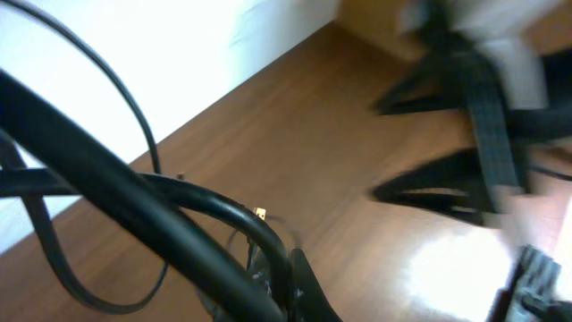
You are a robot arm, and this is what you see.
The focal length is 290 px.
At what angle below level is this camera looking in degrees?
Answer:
~57°
